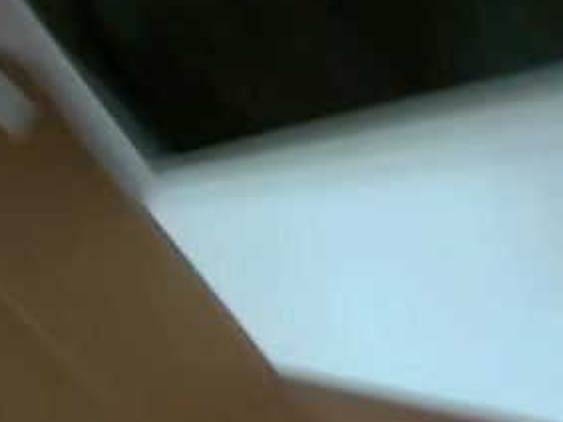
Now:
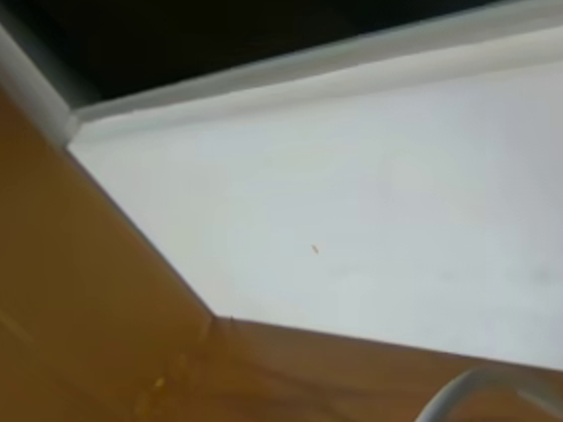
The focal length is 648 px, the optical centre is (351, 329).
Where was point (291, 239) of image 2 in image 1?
[349, 299]
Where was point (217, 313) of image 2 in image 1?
[279, 367]
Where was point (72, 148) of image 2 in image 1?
[151, 208]
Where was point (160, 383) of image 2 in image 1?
out of view
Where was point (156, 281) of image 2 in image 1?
[221, 334]
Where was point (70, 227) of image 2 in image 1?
[144, 281]
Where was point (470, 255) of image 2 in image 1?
[524, 320]
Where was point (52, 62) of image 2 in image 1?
[138, 130]
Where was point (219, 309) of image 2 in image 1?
[281, 363]
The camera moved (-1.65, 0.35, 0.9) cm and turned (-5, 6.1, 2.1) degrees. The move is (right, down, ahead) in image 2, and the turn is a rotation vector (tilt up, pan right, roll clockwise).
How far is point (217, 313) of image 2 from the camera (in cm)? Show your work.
In image 1: (279, 367)
Lens distortion: small
Without the rotation = (279, 367) rotated by (5, -6.1, -2.1) degrees = (209, 314)
Parallax in x = 209 − 217 = -8 px, too small to triangulate
Depth by eye ≈ 108.2 cm
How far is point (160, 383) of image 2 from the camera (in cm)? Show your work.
In image 1: out of view, so can't triangulate
Depth by eye ≈ 103.3 cm
